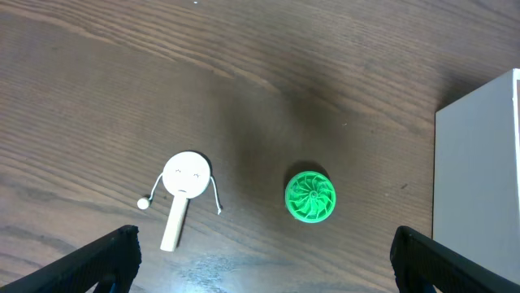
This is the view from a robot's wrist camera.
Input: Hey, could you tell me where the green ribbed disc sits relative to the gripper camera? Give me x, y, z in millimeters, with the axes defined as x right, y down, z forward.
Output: 48, 43, 266
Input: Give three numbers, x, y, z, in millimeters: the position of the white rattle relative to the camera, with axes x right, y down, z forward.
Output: -80, 31, 282
